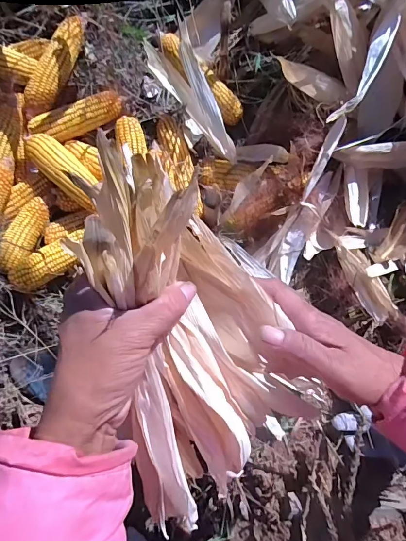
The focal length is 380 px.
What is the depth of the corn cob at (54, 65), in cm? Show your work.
Edges: (80, 16), (30, 116)
True size ≈ 19.3 cm
Size in pixels = √((80 - 30)² + (116 - 16)²) = 112 px
Depth = focal length × true size / size in pixels = 380 × 19.3 / 112 = 65.5 cm
